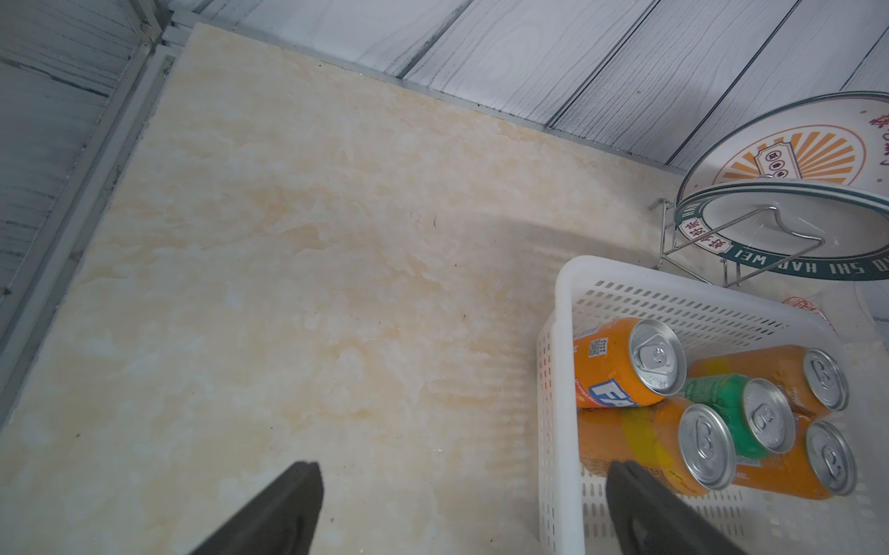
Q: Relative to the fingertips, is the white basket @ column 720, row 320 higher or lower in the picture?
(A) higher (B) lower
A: A
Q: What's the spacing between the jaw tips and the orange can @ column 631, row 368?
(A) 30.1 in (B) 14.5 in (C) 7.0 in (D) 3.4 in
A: C
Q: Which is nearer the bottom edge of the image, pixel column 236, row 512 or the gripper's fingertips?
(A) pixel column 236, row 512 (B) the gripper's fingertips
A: A
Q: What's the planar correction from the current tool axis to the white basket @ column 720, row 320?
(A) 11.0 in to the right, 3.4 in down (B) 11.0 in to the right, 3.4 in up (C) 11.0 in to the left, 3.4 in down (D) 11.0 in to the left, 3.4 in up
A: A
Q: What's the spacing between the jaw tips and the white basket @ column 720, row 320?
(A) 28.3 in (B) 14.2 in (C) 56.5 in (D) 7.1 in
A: B
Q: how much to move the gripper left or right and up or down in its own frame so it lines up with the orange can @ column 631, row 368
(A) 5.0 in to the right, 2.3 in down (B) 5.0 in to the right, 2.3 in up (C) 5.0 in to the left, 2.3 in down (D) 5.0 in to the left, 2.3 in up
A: A
